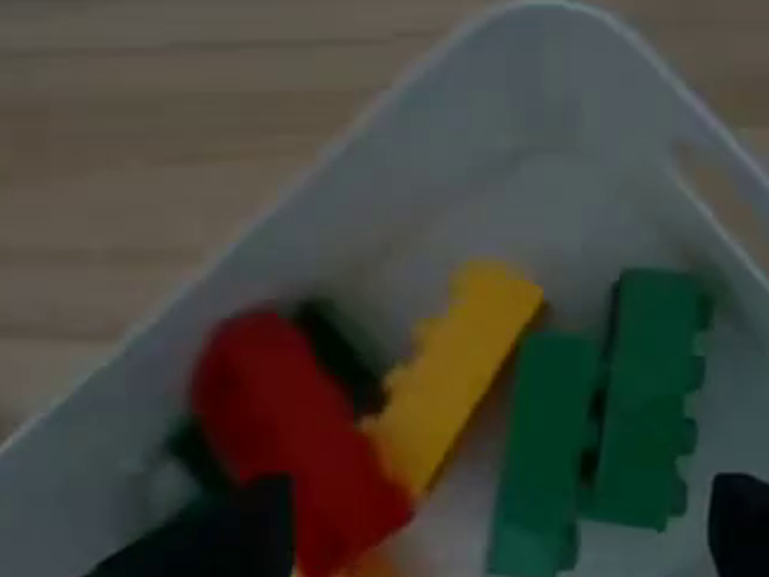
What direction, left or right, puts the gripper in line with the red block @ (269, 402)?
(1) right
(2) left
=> (2)
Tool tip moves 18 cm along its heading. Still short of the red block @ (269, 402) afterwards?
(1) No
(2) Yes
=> (1)
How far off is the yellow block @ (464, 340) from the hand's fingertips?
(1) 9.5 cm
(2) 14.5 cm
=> (1)
